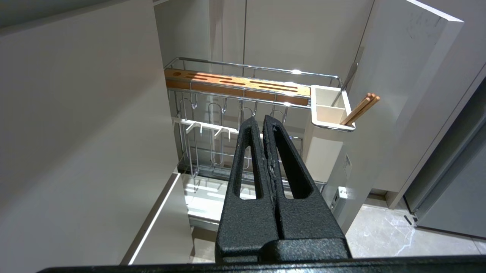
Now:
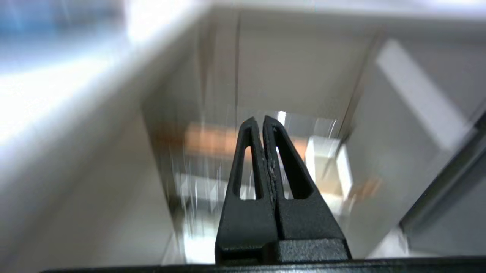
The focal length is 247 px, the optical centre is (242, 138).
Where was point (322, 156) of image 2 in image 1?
[322, 98]
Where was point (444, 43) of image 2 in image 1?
out of view
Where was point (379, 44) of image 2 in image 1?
out of view
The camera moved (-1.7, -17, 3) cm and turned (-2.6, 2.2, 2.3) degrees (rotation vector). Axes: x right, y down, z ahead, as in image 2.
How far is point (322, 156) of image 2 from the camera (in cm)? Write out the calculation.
Same point in image 1: (322, 98)
Lens distortion: small
Without the rotation = (322, 98) rotated by (2.6, -2.2, -2.3) degrees = (310, 84)
Parallax in y = 84 - 156 = -72 px
Pixels from centre = 84 - 138 = -54 px
Depth = (focal length * move down - pixels from centre * move ahead) / parallax = (247 * (-17) - (-54) * 3) / (-72) = (-4199 - (-162)) / (-72) = -4037 / (-72) = 56.1 cm
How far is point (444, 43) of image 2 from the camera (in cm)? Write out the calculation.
Same point in image 1: out of view, so can't triangulate
Depth by eye ~ 53.4 cm
